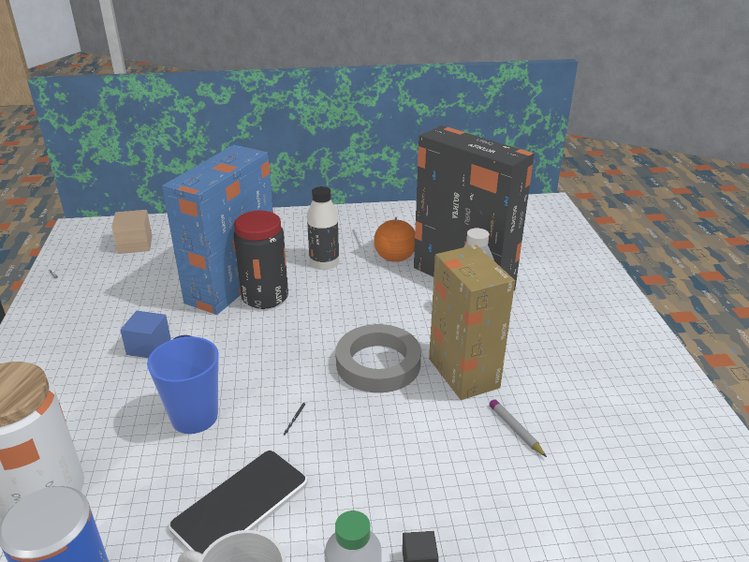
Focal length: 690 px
[request] Work out how far the phone @ x=239, y=501 is from the camera's viewpoint.
a) 737 millimetres b) 472 millimetres c) 1152 millimetres d) 302 millimetres
[reply] a)
[request] When you look at this photo, can you tell me which of the two, the block @ x=419, y=547 or the marker @ x=517, y=426, is positioned farther away from the camera that took it?
a) the block b) the marker
[reply] b)
[request] What's the camera's distance to the cube @ x=144, y=333?
a) 625 millimetres b) 425 millimetres c) 1355 millimetres d) 920 millimetres
[reply] d)
[request] The surface at x=482, y=270 — depth?
a) 1505 millimetres b) 447 millimetres c) 820 millimetres
[reply] c)
[request] Is the surface at x=581, y=24 more remote from the camera than the surface at x=428, y=326?
a) Yes b) No
[reply] a)
[request] Can you estimate how far the block @ x=419, y=547 is from the marker @ x=517, y=426?
a) 369 millimetres b) 220 millimetres c) 131 millimetres d) 620 millimetres
[reply] b)
[request] Distance of the surface at x=9, y=176 from the lens?
a) 2862 millimetres b) 6115 millimetres c) 13066 millimetres
[reply] a)
